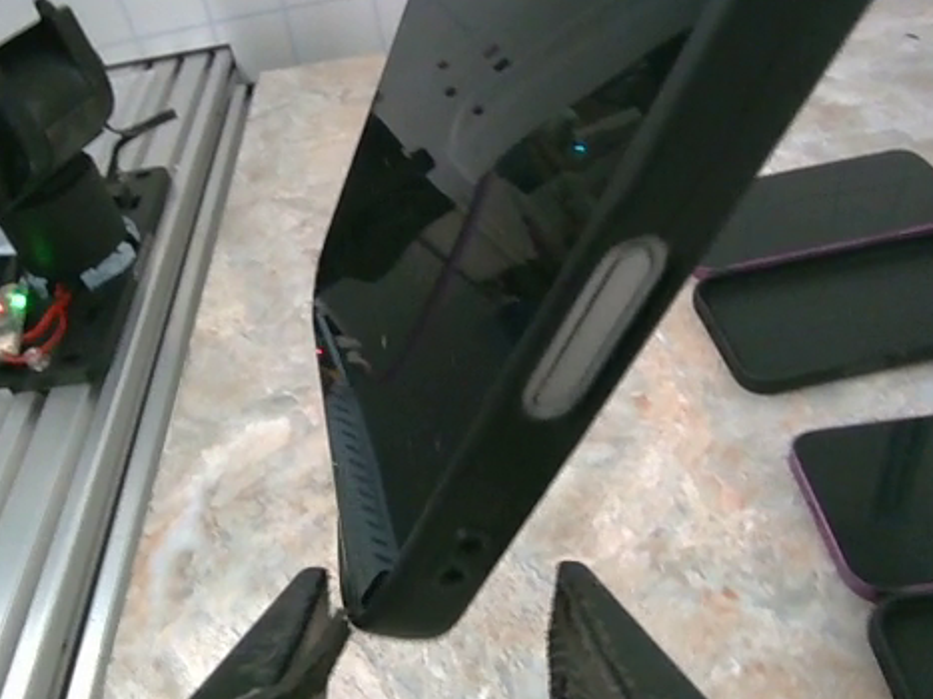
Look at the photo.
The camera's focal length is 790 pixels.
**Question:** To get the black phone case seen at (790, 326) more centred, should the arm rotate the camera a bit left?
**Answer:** no

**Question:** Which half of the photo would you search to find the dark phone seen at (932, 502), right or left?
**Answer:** right

